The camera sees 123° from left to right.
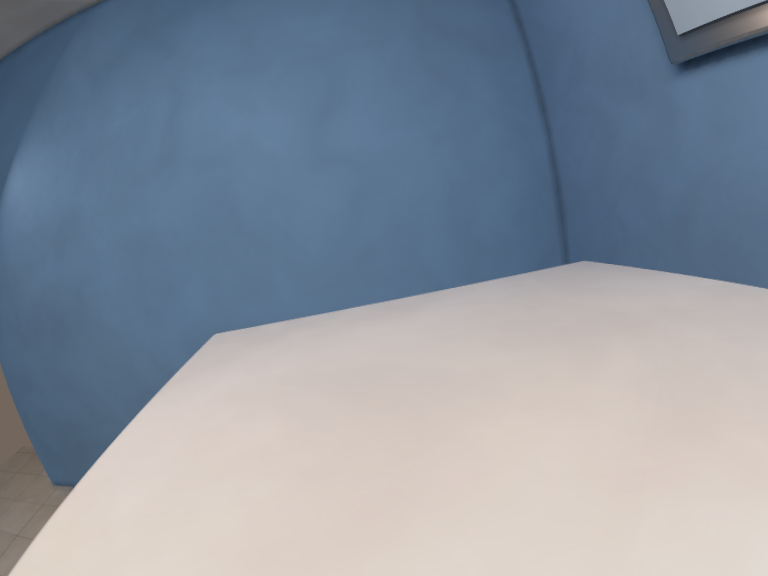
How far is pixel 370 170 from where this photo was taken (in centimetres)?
137.0

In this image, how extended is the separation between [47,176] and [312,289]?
1420 mm

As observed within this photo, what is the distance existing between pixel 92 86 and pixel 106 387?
1403 millimetres

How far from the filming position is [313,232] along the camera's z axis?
136.6 cm

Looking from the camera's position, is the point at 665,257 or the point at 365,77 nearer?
the point at 665,257

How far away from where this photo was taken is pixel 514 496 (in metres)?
0.144

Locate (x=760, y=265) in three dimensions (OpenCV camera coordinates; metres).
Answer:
(1.047, -0.063, 0.600)

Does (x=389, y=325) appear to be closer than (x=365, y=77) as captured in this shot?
Yes

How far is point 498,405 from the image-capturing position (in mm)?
232

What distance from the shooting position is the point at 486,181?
146.1cm

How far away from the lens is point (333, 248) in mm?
1389

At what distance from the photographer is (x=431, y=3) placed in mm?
1295

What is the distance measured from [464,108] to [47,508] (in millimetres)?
2959

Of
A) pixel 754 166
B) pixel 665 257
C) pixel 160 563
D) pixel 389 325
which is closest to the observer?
pixel 160 563

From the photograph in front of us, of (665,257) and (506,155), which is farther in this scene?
(506,155)

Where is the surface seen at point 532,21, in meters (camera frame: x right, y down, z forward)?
(0.710, -1.275, 1.281)

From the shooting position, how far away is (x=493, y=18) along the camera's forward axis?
1353 millimetres

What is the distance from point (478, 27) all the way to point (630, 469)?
182.8cm

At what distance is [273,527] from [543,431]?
0.161 meters

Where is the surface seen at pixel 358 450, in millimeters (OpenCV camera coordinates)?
(-16, 102, 209)

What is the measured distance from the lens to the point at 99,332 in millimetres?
1244

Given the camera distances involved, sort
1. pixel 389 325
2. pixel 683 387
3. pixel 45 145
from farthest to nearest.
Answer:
pixel 45 145, pixel 389 325, pixel 683 387

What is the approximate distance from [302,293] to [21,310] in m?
1.514
